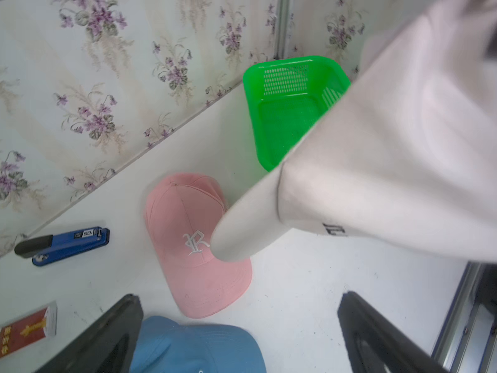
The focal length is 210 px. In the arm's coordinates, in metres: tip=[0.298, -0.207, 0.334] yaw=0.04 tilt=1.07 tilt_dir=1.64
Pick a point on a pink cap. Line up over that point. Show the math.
Pink cap: pixel (185, 209)
Going straight down, the gripper lands at: (251, 327)
Gap right in the image ≈ -0.109 m
Gap up in the image ≈ 0.160 m
Image right, in the arm's axes = (cos(yaw), sin(yaw)) = (cos(0.04), sin(0.04)) = (0.999, 0.040)
Image up, in the arm's axes = (-sin(yaw), cos(yaw)) = (-0.040, 0.999)
Move = gap right × image right + gap up × image up = -0.109 × (0.999, 0.040) + 0.160 × (-0.040, 0.999) = (-0.115, 0.155) m
Target = tip + move = (0.298, -0.207) + (-0.115, 0.155) = (0.183, -0.052) m
Length of the move = √((-0.115)² + 0.155²) = 0.193 m
Lined up already (within 0.02 m)? 0.193 ≥ 0.02, so no
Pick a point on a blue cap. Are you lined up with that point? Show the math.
Blue cap: pixel (175, 348)
Going straight down, the gripper lands at: (251, 327)
Gap right in the image ≈ -0.104 m
Gap up in the image ≈ -0.026 m
Image right, in the arm's axes = (cos(yaw), sin(yaw)) = (cos(0.04), sin(0.04)) = (0.999, 0.040)
Image up, in the arm's axes = (-sin(yaw), cos(yaw)) = (-0.040, 0.999)
Move = gap right × image right + gap up × image up = -0.104 × (0.999, 0.040) + (-0.026) × (-0.040, 0.999) = (-0.103, -0.030) m
Target = tip + move = (0.298, -0.207) + (-0.103, -0.030) = (0.195, -0.237) m
Length of the move = √((-0.103)² + (-0.030)²) = 0.107 m
Lined up (within 0.02 m)? 0.107 ≥ 0.02, so no
